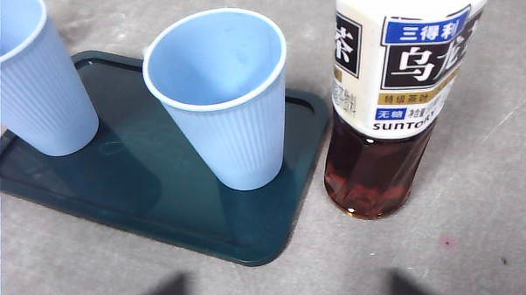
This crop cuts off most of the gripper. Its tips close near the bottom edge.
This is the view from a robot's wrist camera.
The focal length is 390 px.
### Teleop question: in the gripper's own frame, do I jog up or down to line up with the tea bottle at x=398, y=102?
Move up.

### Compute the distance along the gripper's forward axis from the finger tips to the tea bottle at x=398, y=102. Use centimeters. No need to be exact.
About 8 cm, forward only.

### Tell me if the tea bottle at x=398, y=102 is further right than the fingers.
Yes.

